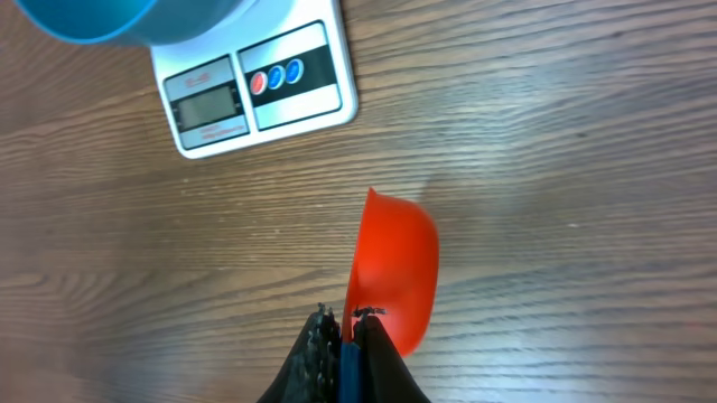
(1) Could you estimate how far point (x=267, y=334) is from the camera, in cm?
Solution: 29.6
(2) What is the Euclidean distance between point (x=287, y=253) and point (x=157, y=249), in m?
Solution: 0.141
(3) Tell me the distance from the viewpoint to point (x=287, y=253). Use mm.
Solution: 278
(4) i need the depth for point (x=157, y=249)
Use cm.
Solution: 33.2
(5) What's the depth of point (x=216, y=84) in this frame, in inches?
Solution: 10.2
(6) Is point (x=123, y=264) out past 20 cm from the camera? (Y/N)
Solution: Y
